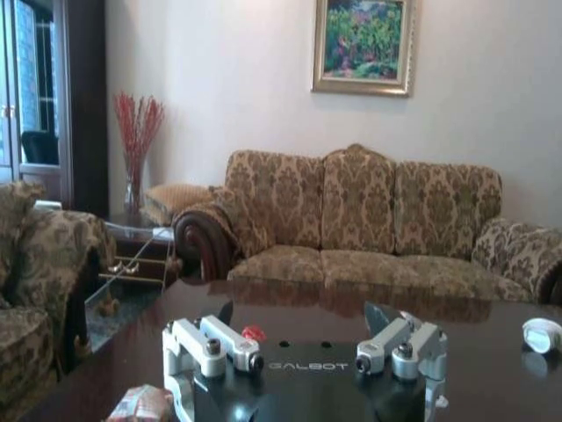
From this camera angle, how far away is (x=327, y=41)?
238.1cm

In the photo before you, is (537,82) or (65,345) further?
(537,82)

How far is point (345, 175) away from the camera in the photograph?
2.171 meters

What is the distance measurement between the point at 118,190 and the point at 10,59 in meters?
0.997

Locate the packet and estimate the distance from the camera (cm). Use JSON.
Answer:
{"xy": [141, 404], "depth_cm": 44.4}

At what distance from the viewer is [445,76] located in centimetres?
234.6

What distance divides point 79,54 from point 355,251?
2.400 meters

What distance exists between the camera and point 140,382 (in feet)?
1.743

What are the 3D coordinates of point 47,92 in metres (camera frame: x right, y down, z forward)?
(-1.867, -0.710, 2.225)

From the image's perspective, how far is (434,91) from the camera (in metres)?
2.363

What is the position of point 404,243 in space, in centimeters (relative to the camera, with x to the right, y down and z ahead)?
(86.2, 16.0, 206.4)

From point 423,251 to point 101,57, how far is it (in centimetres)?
289.6

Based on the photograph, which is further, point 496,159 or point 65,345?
point 496,159

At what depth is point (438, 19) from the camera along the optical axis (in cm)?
231.8

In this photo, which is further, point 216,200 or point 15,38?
point 15,38

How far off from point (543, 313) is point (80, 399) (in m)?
1.409

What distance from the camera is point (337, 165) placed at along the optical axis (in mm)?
2196

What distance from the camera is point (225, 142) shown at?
2.512 metres
